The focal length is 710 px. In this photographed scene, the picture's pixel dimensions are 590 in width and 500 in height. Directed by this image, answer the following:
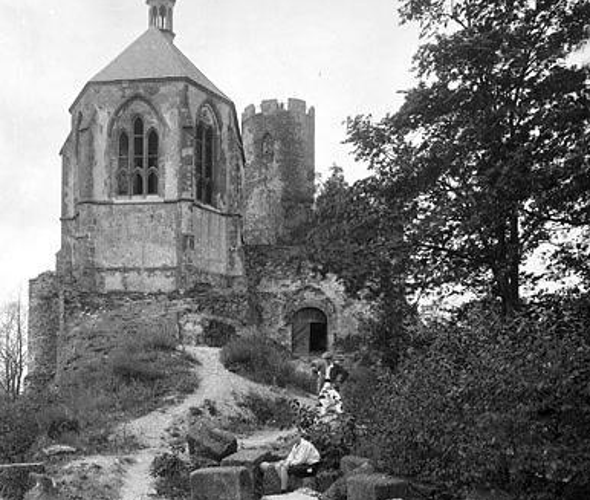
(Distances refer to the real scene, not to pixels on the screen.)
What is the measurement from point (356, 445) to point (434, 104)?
21.4 feet

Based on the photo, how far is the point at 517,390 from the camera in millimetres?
8824

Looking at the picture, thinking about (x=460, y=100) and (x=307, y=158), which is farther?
(x=307, y=158)

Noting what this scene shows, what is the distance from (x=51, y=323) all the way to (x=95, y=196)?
5.13m

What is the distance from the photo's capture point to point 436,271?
1333 centimetres

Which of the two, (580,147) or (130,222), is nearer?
(580,147)

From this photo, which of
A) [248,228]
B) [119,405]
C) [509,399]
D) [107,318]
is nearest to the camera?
[509,399]

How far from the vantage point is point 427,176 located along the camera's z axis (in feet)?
43.6

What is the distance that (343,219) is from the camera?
14.0 metres

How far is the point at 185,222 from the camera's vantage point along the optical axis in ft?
86.7

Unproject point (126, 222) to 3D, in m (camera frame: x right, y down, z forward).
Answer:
(-6.46, -1.05, 26.62)

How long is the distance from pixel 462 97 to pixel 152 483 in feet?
28.6

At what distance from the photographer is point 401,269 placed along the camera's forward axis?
43.6 ft

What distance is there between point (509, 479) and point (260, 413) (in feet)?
31.5

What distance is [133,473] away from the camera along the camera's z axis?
11.4 m

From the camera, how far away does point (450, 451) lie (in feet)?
30.7

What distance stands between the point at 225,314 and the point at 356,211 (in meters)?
12.9

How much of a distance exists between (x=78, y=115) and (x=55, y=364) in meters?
9.88

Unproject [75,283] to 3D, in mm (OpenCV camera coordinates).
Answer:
(-8238, 1260, 25978)

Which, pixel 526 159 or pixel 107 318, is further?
pixel 107 318

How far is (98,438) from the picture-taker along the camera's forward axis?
13069mm

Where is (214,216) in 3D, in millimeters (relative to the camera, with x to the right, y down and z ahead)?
(-3265, -1361, 28467)

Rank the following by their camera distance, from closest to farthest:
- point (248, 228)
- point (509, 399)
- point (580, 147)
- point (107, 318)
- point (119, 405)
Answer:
point (509, 399)
point (580, 147)
point (119, 405)
point (107, 318)
point (248, 228)
